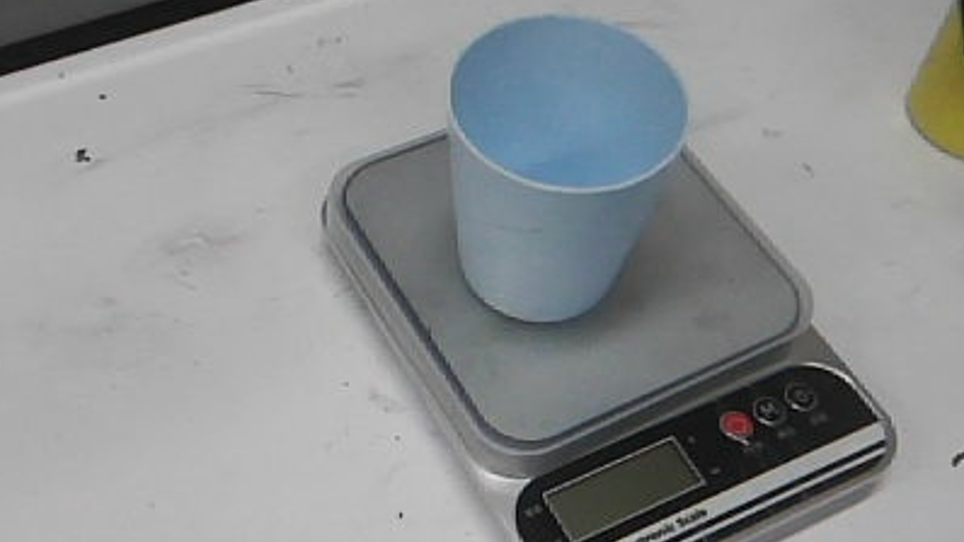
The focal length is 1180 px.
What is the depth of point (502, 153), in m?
0.411
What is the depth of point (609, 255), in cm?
38.8
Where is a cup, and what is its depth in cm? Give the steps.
Position in the image: (567, 107)
Opposite edges: (567, 18), (567, 318)
Size in pixels = 318 - 18 = 300 px
Real size ≈ 9.8 cm
Depth = focal length × real size / size in pixels = 1180 × 9.8 / 300 = 38.5 cm
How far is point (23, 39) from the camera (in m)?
0.536
